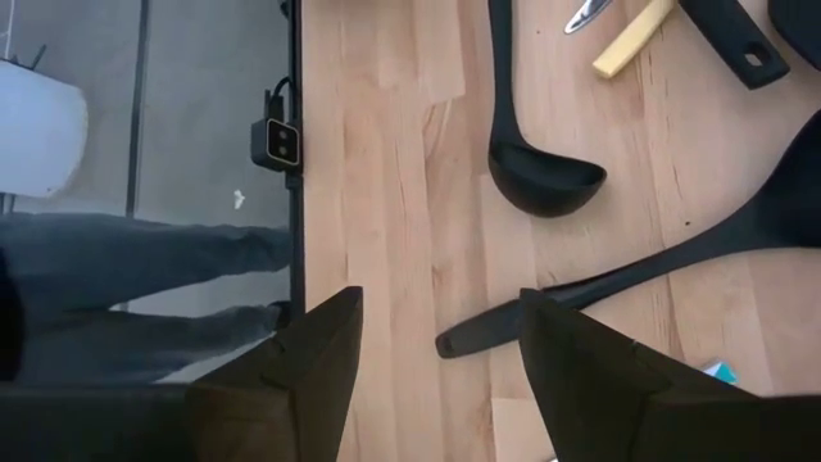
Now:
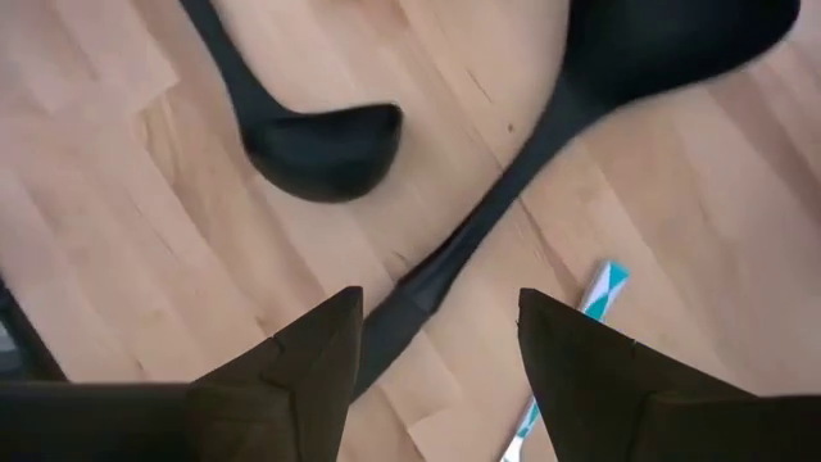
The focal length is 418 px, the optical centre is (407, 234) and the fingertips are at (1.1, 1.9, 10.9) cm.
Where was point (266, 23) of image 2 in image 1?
[540, 81]
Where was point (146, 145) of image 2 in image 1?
[423, 128]
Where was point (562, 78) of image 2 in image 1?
[750, 204]
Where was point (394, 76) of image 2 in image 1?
[613, 149]
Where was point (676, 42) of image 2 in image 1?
out of view
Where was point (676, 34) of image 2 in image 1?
out of view
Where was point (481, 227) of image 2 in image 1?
[623, 282]
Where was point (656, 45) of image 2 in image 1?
out of view
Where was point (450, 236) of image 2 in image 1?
[596, 276]
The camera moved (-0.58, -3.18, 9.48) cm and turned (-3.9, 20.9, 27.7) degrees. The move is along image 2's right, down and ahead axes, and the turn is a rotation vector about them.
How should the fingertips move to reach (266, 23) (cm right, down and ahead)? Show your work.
In image 1: (540, 81)
Lens distortion: small
With the camera's turn undone = (540, 81) rotated by (3.9, -20.9, -27.7) degrees = (297, 42)
Shift in x = 297 - 266 = 31 px
Pixels from centre = 297 - 407 = -110 px
Depth = (focal length * move right - pixels from centre * move ahead) / shift = (418 * (-0.58) - (-110) * 9.48) / 31 = (-242.44 - (-1042.8)) / 31 = 800.36 / 31 = 25.8 cm
Right of the camera ~ -8.8 cm
Down from the camera ~ -13.2 cm
Offset = (right, down, depth) - fingertips = (-8.8, -13.2, 25.8) - (1.1, 1.9, 10.9) = (-9.9, -15.1, 14.9) cm
Would the fingertips close on that exact spot? no
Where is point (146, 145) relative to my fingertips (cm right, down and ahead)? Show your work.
In image 1: (423, 128)
Lens distortion: small
With the camera's turn undone = (423, 128) rotated by (3.9, -20.9, -27.7) degrees = (205, 132)
Shift in x = 205 - 146 = 59 px
Pixels from centre = 205 - 407 = -202 px
Depth = (focal length * move right - pixels from centre * move ahead) / shift = (418 * (-0.58) - (-202) * 9.48) / 59 = (-242.44 - (-1914.96)) / 59 = 1672.52 / 59 = 28.3 cm
Right of the camera = (x - centre x) * depth / focal length = (146 - 407) * 28.3 / 418 = -17.7 cm
Down from the camera = (y - centre y) * depth / focal length = (145 - 234) * 28.3 / 418 = -6.0 cm
Offset = (right, down, depth) - fingertips = (-17.7, -6.0, 28.3) - (1.1, 1.9, 10.9) = (-18.8, -7.9, 17.4) cm
Would the fingertips close on that exact spot? no
